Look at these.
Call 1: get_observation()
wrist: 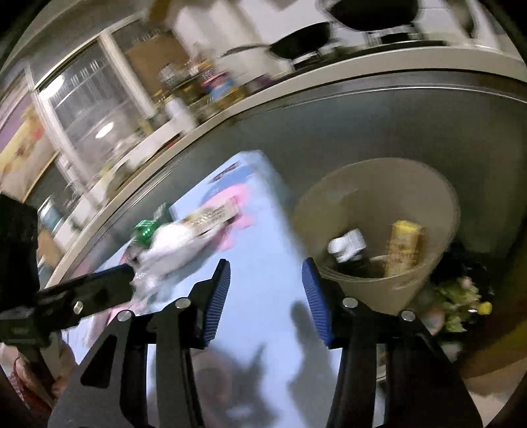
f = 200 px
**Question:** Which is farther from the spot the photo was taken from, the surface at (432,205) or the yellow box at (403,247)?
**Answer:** yellow box at (403,247)

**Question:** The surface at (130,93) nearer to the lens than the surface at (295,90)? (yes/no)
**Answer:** no

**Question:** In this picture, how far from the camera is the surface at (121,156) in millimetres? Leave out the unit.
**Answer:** 1077

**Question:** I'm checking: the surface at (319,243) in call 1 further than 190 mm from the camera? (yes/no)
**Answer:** yes

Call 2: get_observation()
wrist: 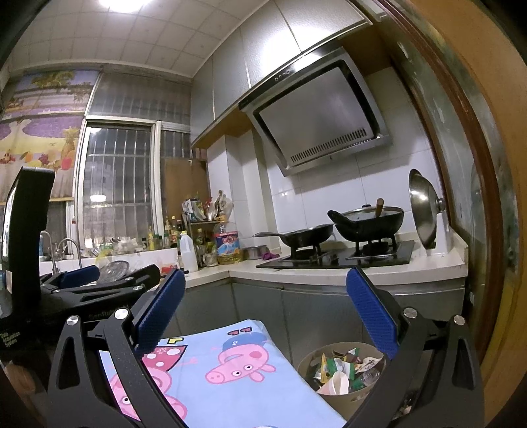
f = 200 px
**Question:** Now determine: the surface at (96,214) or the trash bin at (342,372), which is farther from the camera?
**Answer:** surface at (96,214)

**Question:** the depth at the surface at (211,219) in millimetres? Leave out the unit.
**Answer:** 1553

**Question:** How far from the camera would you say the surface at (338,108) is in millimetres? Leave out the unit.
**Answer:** 908

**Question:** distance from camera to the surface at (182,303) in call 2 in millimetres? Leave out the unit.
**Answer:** 908

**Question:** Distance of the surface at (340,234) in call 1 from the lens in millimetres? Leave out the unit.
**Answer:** 339

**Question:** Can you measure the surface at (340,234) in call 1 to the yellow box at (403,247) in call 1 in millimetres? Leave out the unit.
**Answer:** 116

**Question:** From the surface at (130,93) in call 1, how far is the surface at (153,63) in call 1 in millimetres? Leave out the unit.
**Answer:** 311

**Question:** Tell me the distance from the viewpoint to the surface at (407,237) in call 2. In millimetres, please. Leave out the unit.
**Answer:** 899

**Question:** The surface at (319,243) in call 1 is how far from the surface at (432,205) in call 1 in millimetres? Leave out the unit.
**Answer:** 187

